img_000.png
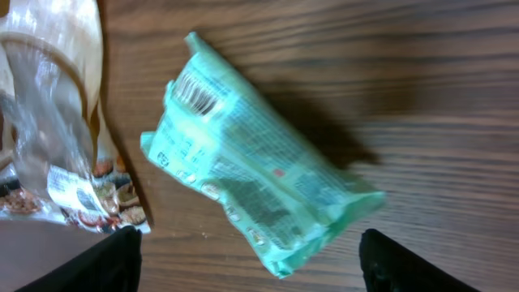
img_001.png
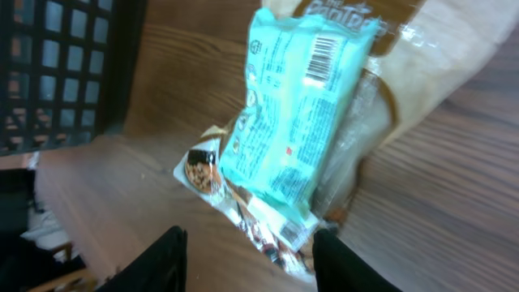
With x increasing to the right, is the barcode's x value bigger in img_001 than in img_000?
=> Yes
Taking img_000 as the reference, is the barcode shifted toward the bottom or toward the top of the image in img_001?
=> Toward the top
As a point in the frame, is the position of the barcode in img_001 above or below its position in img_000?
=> Above
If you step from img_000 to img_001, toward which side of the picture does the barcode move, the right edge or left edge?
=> Right edge
